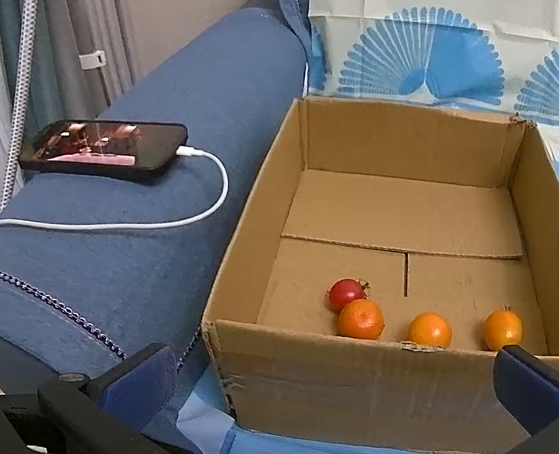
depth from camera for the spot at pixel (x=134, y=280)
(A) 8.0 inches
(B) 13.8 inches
B

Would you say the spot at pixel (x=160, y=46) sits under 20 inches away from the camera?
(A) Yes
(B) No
B

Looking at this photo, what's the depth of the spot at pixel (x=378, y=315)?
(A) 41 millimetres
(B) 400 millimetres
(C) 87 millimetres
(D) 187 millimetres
B

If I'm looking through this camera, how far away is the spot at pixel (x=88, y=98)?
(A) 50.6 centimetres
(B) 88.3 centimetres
B

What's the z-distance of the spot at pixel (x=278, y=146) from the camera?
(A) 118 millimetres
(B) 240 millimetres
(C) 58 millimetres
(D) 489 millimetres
D

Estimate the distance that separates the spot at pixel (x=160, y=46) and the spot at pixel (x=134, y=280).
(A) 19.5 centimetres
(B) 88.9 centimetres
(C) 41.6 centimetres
B

